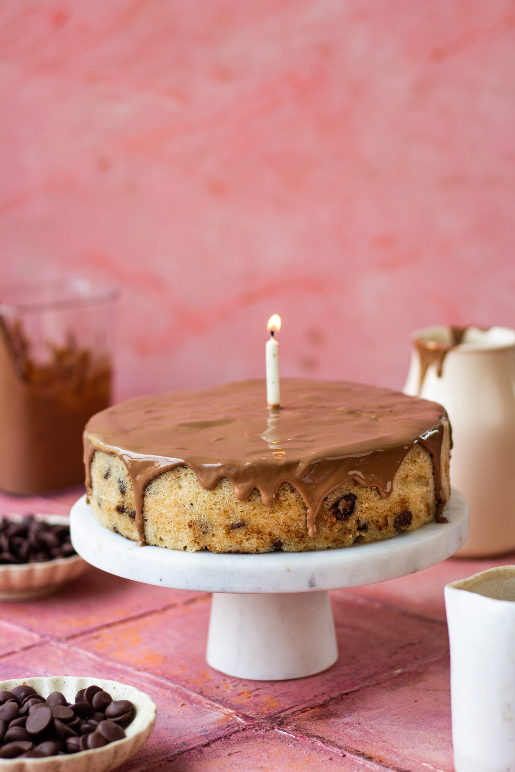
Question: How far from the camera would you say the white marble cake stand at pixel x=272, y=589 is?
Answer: Estimated at 668mm.

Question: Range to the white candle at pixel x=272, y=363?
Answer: Around 758mm.

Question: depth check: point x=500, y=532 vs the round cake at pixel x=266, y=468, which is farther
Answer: That's point x=500, y=532.

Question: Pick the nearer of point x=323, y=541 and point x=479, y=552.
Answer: The closer one is point x=323, y=541.

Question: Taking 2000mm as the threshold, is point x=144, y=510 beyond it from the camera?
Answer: no

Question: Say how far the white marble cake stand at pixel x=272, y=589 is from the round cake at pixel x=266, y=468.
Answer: They're about 63mm apart.

